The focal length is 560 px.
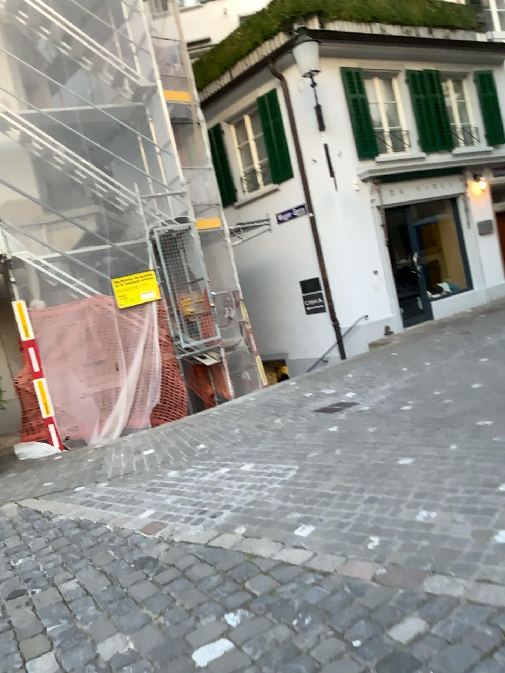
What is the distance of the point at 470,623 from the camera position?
2.09 metres

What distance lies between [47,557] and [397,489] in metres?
2.30

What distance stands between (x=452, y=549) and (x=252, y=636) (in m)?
1.02

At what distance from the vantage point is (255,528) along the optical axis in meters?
3.37

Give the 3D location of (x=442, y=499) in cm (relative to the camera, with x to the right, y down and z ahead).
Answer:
(108, 96, 316)

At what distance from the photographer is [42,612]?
9.44ft

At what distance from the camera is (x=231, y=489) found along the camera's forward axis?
4152 millimetres

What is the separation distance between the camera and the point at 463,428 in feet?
14.2

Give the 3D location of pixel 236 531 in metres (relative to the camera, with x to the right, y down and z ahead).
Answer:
(-0.09, 1.23, 3.39)

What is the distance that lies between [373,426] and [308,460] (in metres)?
0.82

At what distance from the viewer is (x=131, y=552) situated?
3.44 metres

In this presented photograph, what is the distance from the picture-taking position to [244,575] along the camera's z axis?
2.84 meters

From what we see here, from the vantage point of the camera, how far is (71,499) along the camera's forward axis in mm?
4824

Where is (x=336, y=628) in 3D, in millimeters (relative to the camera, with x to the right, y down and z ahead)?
(344, 1207, 2252)

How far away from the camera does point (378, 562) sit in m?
2.67
